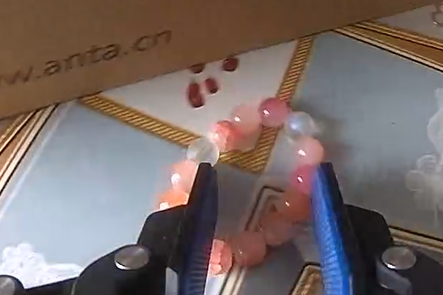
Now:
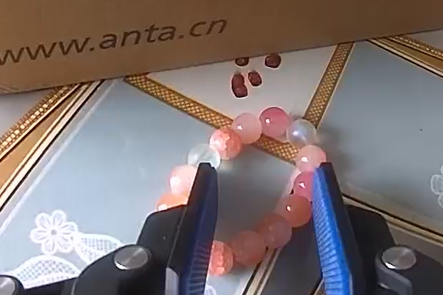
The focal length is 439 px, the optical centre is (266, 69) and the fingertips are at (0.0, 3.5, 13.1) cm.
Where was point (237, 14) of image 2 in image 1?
[182, 23]
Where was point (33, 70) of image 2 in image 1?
out of view
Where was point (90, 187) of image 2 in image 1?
[52, 217]
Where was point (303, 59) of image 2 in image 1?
[262, 59]
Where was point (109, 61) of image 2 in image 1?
[58, 85]
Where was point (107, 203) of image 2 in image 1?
[70, 232]
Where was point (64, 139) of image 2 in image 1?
[24, 168]
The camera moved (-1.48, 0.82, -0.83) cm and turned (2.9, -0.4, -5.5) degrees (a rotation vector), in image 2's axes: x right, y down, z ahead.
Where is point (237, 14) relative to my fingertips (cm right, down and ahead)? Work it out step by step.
Match in image 1: (182, 23)
Lens distortion: small
With the camera's turn undone = (182, 23) rotated by (-2.9, 0.4, 5.5) degrees = (189, 38)
Shift in x = 189 - 237 = -48 px
Pixels from centre = 189 - 266 = -77 px
Depth = (focal length * move right - pixels from centre * move ahead) / shift = (439 * (-1.48) - (-77) * (-0.83)) / (-48) = (-649.72 - 63.91) / (-48) = -713.63 / (-48) = 14.9 cm
Right of the camera = (x - centre x) * depth / focal length = (237 - 266) * 14.9 / 439 = -1.0 cm
Down from the camera = (y - centre y) * depth / focal length = (14 - 69) * 14.9 / 439 = -1.9 cm
Offset = (right, down, depth) - fingertips = (-1.0, -1.9, 14.9) - (0.0, 3.5, 13.1) = (-1.0, -5.4, 1.8) cm
Between the fingers? no
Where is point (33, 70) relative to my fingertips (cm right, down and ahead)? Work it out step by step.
Match in image 1: out of view, so can't triangulate
Depth by eye: about 12.9 cm
Right of the camera: about -7.6 cm
Down from the camera: about 0.0 cm
Offset = (right, down, depth) - fingertips = (-7.6, 0.0, 12.9) - (0.0, 3.5, 13.1) = (-7.6, -3.5, -0.2) cm
Between the fingers? no
